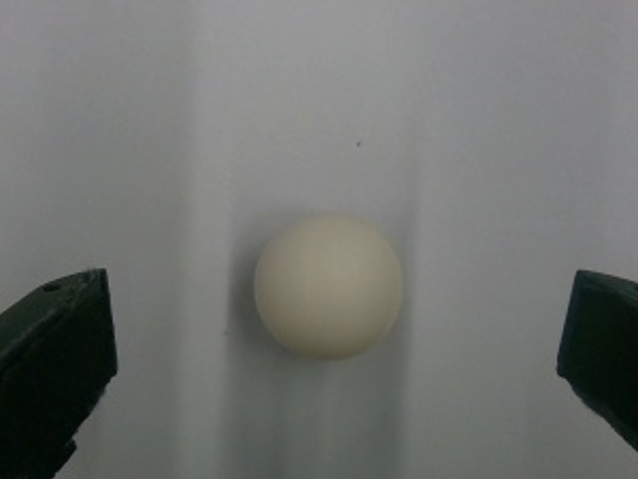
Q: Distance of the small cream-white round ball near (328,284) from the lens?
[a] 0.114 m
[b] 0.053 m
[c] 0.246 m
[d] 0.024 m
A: [a]
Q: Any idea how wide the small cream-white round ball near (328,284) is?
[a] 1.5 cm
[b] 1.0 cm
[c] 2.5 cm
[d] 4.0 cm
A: [d]
